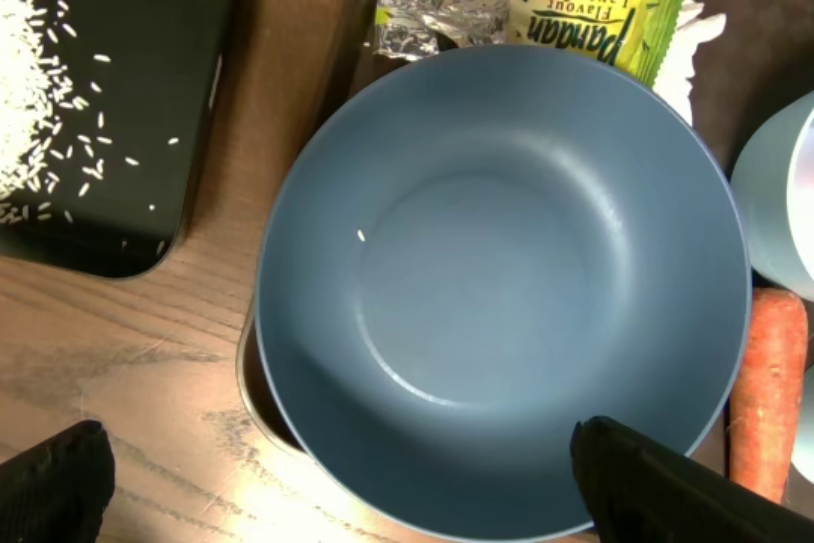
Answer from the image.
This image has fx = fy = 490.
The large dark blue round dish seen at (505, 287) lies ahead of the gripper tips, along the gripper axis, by 14.4 cm.
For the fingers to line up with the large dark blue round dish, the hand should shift 8.3 cm to the right.
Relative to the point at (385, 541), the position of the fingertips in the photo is higher.
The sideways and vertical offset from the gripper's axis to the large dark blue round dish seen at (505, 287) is 8.3 cm to the right and 4.1 cm down.
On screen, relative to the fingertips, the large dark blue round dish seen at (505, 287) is higher.
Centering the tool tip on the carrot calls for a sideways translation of 20.1 cm to the right.
